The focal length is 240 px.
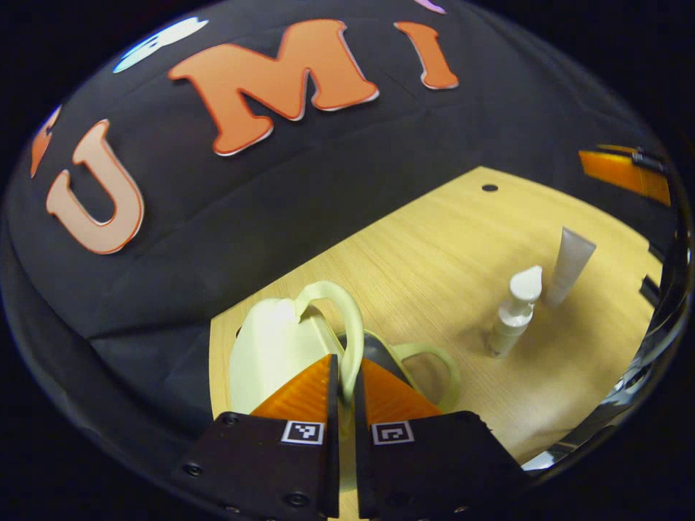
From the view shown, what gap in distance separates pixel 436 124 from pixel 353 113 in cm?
20.0

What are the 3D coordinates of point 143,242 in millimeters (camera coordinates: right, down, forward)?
(-495, -53, 400)

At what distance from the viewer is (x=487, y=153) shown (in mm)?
496

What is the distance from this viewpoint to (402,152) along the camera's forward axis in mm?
502

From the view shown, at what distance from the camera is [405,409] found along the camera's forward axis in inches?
2.64

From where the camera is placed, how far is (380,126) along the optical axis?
0.44m

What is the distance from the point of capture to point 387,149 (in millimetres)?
492

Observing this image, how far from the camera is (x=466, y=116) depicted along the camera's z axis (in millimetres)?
408

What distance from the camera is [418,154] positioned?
508mm

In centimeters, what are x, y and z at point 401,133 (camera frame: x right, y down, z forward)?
(12.8, -34.0, 46.0)

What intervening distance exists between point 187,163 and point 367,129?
39.9 cm

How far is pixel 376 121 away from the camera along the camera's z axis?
17.09 inches

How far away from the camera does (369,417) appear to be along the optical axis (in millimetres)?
64

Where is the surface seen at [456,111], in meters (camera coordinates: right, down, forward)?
(0.264, -0.408, 0.402)
